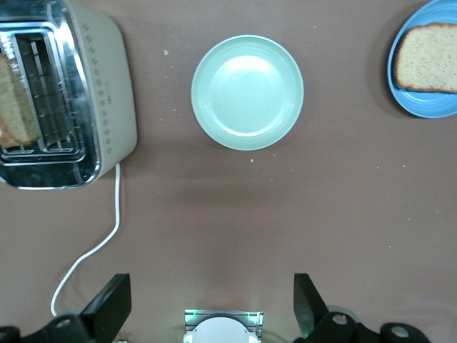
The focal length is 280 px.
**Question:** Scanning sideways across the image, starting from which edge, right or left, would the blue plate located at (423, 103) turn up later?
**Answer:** left

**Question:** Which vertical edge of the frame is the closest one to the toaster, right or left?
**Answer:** left

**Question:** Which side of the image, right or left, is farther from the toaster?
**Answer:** right

